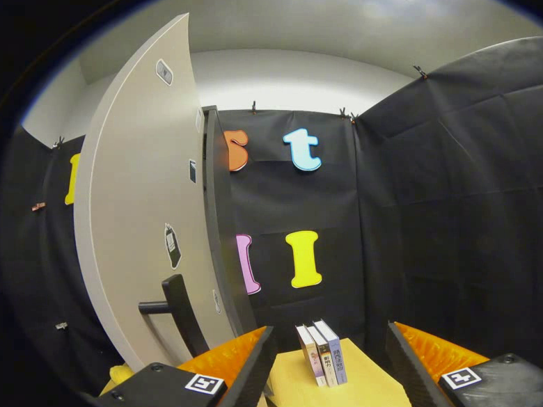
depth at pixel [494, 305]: 360 millimetres
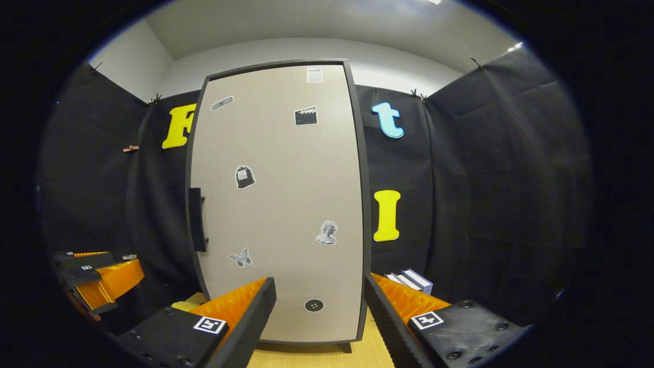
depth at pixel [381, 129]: 1101 millimetres
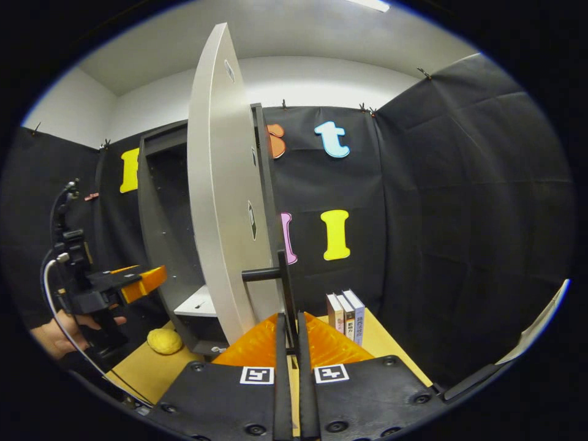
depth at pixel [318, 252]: 1127 millimetres
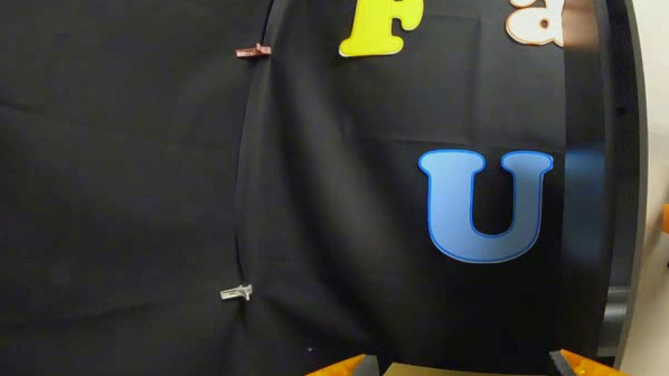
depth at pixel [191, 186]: 814 millimetres
